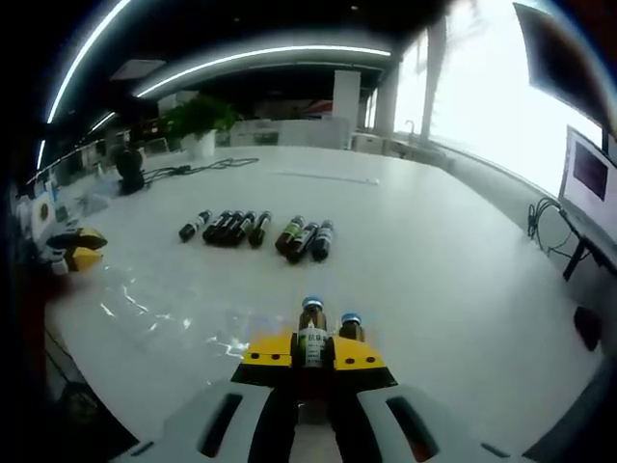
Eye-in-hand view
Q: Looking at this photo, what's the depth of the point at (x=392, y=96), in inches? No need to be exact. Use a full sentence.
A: Seen from the camera, the point at (x=392, y=96) lies at a depth of 137 inches.
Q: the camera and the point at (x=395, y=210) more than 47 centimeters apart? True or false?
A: false
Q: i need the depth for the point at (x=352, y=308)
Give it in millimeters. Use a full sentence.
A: Seen from the camera, the point at (x=352, y=308) lies at a depth of 172 millimeters.
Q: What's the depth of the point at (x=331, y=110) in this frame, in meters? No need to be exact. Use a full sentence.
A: The z-distance from the camera to the point at (x=331, y=110) is 4.41 meters.
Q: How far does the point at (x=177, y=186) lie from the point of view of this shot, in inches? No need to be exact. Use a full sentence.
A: The camera is separated from the point at (x=177, y=186) by 18 inches.
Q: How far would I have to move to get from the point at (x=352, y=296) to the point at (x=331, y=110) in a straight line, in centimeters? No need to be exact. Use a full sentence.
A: From the point at (x=352, y=296) to the point at (x=331, y=110) it is 533 centimeters.
